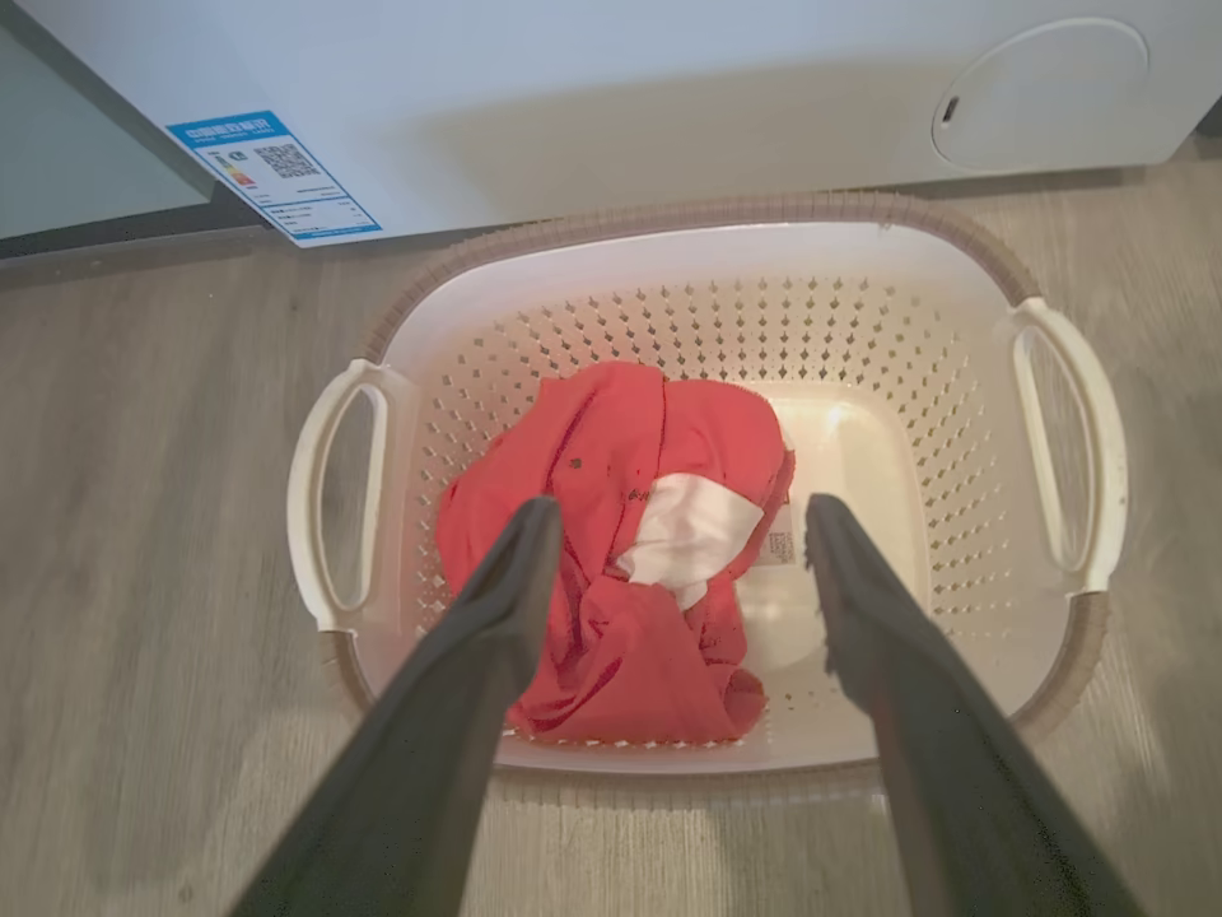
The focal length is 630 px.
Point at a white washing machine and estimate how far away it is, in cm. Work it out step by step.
Pixel: (392, 116)
Opposite edges: (154, 122), (1195, 122)
Size in pixels = 1195 - 154 = 1041 px
Physical size: about 59.1 cm
Distance = focal length * physical size / size in pixels = 630 * 59.1 / 1041 = 35.8 cm
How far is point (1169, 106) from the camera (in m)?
0.35
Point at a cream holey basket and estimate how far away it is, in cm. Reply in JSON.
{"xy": [839, 301], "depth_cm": 31.5}
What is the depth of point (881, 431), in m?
0.38
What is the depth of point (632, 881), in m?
0.33
